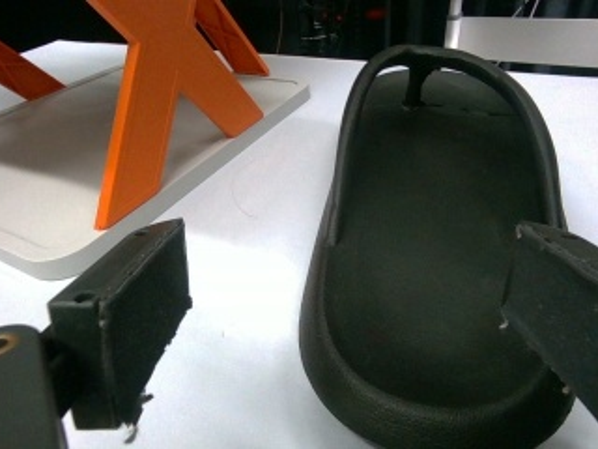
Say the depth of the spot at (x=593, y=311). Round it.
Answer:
7 cm
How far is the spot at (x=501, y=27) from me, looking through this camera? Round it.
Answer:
146 cm
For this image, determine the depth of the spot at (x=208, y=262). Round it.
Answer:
19 cm
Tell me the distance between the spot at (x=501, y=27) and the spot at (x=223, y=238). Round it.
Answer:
165 cm
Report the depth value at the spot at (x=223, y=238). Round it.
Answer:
21 cm
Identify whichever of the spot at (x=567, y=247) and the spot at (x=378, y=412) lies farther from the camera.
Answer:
the spot at (x=378, y=412)
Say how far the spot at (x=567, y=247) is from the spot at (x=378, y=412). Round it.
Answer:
6 cm
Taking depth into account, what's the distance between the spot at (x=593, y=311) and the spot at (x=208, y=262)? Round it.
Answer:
16 cm
